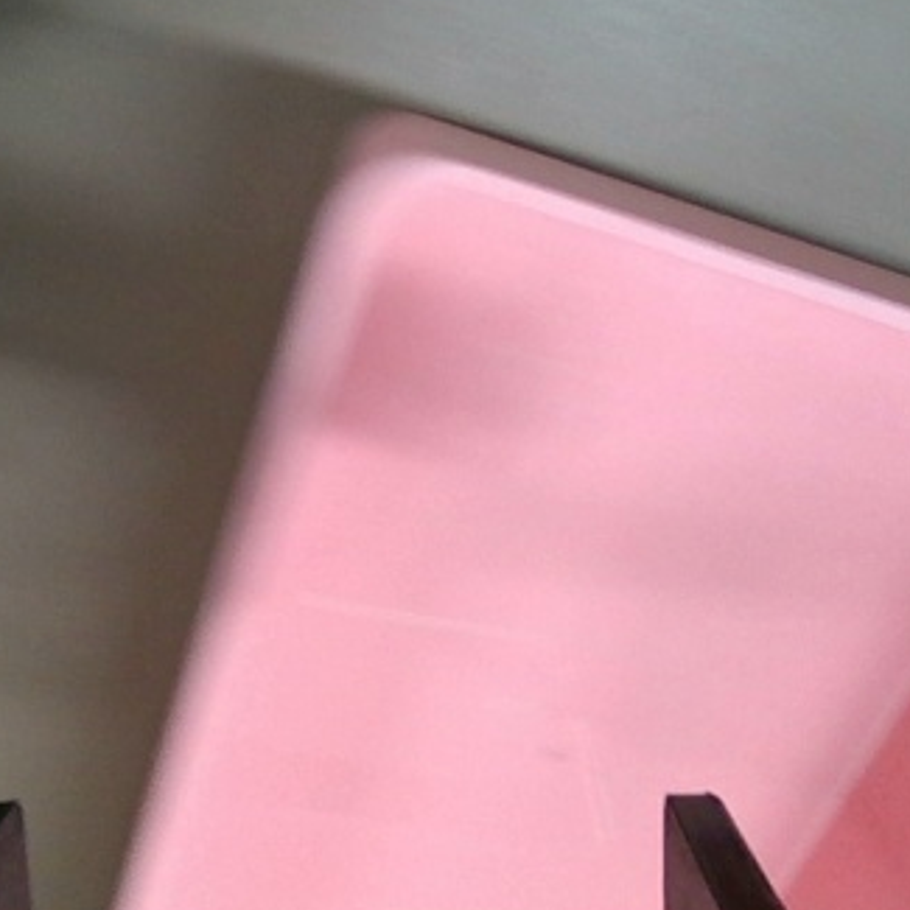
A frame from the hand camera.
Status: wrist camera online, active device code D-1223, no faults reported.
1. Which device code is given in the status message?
D-1223
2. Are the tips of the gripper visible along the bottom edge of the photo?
Yes, they are visible.
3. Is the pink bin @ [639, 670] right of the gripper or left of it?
The pink bin @ [639, 670] is positioned to the gripper's right.
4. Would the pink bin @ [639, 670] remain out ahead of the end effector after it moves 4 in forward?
yep
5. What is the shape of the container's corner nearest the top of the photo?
The corner of the container is rounded.
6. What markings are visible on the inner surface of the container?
The inner surface bears a few faint, thin, pale scratch-like lines.
